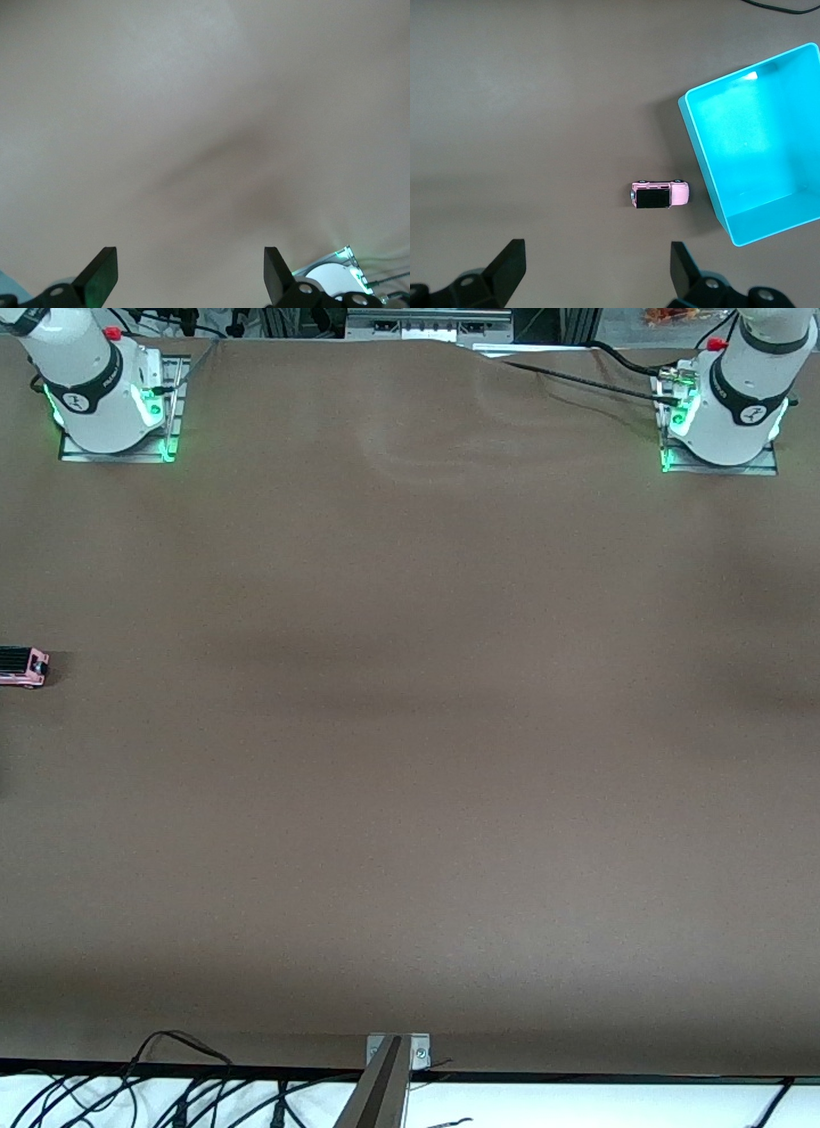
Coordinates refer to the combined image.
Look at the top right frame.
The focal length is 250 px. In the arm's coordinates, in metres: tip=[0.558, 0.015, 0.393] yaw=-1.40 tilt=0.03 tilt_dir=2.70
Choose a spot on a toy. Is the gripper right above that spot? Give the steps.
Toy: pixel (660, 195)
Going straight down, the gripper lands at: (613, 156)
Gap right in the picture ~ 0.099 m
Gap up in the picture ~ -0.079 m
Picture right, in the arm's axes = (cos(yaw), sin(yaw)) = (cos(-1.40), sin(-1.40)) = (0.170, -0.985)
Picture up, in the arm's axes = (-sin(yaw), cos(yaw)) = (0.985, 0.170)
Move = gap right * picture right + gap up * picture up = 0.099 * (0.170, -0.985) + (-0.079) * (0.985, 0.170) = (-0.061, -0.111) m
New position = tip + move = (0.558, 0.015) + (-0.061, -0.111) = (0.497, -0.096) m
Length of the move = sqrt((-0.061)**2 + (-0.111)**2) = 0.127 m
Lined up (within 0.02 m)? 0.127 >= 0.02, so no
